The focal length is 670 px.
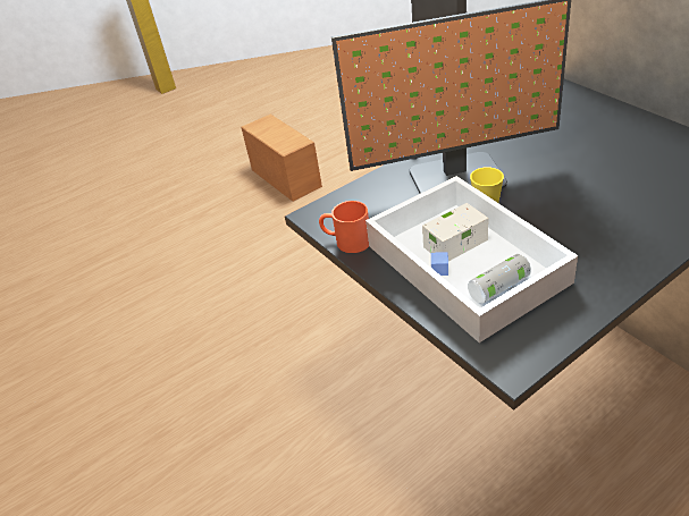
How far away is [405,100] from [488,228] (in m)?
0.350

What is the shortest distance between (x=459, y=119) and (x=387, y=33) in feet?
0.937

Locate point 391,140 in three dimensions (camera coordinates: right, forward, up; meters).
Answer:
(0.111, 1.586, 0.280)

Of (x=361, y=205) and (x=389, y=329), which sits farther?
(x=389, y=329)

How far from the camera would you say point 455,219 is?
146.2 cm

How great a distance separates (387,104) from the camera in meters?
1.526

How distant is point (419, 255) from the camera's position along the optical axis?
148.5 cm

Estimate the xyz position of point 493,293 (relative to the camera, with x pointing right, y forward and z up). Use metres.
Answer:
(0.298, 1.326, -0.070)

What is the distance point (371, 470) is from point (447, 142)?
3.440ft

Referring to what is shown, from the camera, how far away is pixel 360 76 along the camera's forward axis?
57.91 inches

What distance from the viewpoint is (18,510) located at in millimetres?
2134

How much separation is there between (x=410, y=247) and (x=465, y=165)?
12.52 inches

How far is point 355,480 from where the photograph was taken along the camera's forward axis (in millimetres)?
2047

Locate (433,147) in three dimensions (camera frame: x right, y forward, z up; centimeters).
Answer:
(21.5, 162.2, 26.8)

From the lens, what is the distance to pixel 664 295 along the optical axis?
2105mm

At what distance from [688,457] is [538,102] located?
3.871 ft

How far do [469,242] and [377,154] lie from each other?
1.058 ft

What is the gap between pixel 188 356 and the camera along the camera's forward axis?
252.7 centimetres

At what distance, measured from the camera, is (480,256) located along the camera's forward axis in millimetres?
1457

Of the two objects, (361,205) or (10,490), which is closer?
(361,205)
